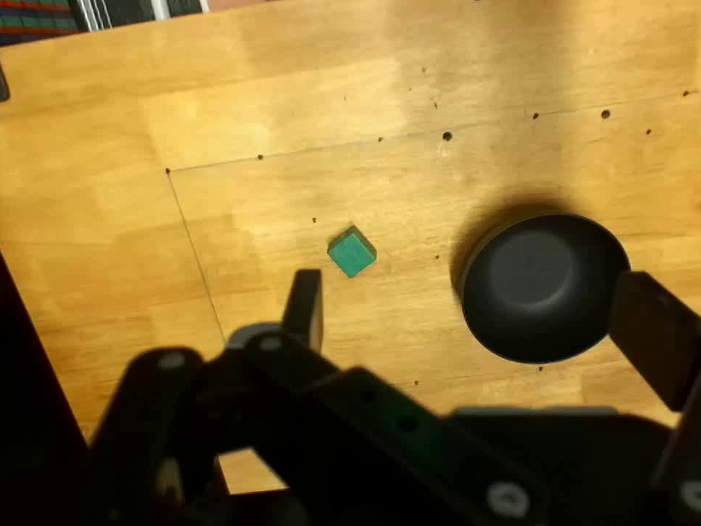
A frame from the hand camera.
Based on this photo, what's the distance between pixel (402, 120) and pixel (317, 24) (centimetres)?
about 12.8 cm
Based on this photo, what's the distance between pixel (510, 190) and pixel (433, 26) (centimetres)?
about 18.7 cm
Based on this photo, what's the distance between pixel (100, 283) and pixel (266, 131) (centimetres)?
about 27.8 cm
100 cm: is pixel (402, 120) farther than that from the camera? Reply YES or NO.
NO
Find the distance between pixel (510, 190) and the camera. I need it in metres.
about 0.578 m
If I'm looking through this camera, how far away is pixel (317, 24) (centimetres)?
about 54.3 cm
